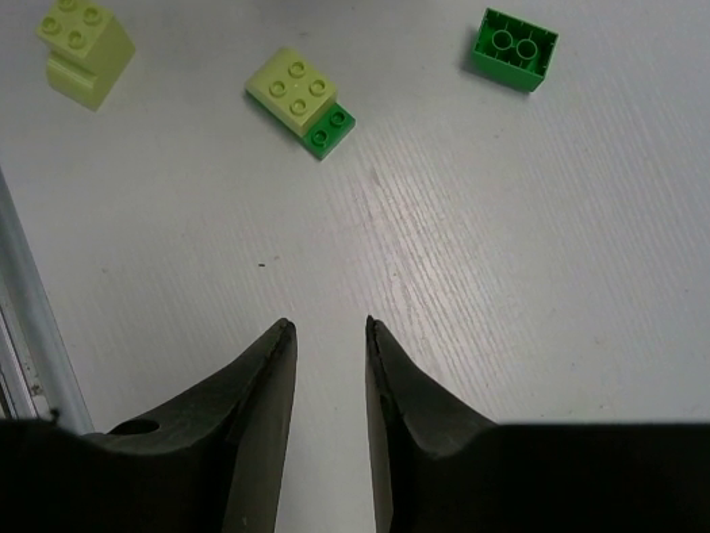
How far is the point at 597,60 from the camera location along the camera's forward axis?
350mm

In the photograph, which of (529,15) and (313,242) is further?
(529,15)

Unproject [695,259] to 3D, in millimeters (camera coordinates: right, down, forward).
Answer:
(219, -5, 338)

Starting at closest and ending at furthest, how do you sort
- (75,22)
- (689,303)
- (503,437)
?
1. (503,437)
2. (75,22)
3. (689,303)

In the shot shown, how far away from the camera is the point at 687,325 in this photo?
0.332m

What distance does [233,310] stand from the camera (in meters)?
0.316

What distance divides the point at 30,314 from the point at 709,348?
421mm

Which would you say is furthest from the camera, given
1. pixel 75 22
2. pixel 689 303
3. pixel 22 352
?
pixel 689 303

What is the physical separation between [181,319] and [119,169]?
0.100m

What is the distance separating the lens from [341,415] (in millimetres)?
312

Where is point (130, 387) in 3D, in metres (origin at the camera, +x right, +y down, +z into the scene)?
(-0.131, 0.071, 0.306)

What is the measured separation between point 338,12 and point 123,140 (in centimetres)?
15.9

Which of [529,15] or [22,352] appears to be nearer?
[22,352]

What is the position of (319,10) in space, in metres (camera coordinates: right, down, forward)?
(-0.023, -0.166, 0.342)

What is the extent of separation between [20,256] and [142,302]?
0.267ft

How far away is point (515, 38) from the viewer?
0.335 m

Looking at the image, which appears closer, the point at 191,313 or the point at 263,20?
the point at 191,313

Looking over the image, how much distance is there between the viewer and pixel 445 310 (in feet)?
1.062

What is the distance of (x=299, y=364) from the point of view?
0.314 m

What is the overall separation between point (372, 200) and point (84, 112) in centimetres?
18.6

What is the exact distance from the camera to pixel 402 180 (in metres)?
0.332

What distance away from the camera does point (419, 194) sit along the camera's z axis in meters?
0.332

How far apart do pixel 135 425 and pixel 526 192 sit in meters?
0.303
